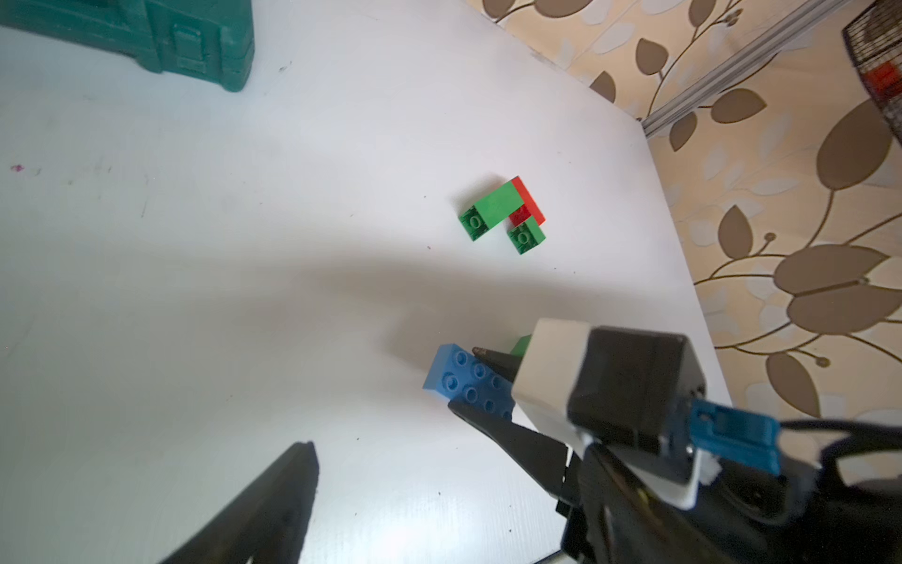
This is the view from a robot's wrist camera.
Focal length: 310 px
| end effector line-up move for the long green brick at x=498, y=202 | Right 2.1 inches, up 0.1 inches. |
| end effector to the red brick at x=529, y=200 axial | 12.7 inches. |
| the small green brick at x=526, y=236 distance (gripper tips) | 12.2 inches. |
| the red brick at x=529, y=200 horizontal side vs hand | Right. |
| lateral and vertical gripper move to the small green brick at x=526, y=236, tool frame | Right 3.6 inches, down 1.4 inches. |
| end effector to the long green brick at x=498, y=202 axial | 11.4 inches. |
